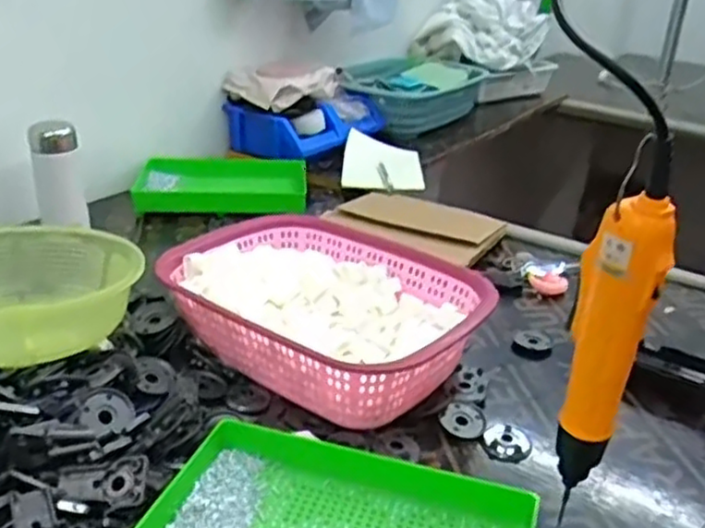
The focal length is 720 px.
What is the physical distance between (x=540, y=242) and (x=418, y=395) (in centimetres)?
43.6

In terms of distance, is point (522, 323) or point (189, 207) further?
point (189, 207)

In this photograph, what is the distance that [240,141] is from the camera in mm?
1225

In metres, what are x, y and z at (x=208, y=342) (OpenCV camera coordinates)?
(-0.134, 0.074, 0.675)

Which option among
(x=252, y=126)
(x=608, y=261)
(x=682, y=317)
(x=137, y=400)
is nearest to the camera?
(x=608, y=261)

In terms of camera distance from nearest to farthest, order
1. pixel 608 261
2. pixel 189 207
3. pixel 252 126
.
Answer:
pixel 608 261 → pixel 189 207 → pixel 252 126

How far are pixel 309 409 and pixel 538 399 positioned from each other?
0.695 ft

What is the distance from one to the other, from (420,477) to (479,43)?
130.2 cm

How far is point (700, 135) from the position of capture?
5.198 ft

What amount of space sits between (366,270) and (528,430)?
0.822 ft

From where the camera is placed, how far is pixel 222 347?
665 millimetres

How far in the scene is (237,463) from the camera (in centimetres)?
54.4

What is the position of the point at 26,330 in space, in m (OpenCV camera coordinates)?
(-0.271, 0.056, 0.606)

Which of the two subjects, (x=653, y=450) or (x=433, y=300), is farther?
(x=433, y=300)

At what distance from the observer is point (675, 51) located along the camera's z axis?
224.0cm

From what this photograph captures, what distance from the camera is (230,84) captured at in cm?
120.5

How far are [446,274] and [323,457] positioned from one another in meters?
0.25

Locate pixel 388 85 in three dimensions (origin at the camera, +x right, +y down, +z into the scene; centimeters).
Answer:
(6.9, -34.2, 137.7)

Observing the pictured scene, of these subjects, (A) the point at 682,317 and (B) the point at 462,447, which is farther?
(A) the point at 682,317

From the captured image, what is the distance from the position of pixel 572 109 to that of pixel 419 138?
53.0 cm

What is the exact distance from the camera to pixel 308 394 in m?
0.62

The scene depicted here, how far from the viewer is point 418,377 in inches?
24.01

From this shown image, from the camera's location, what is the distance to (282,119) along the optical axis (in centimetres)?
117.5
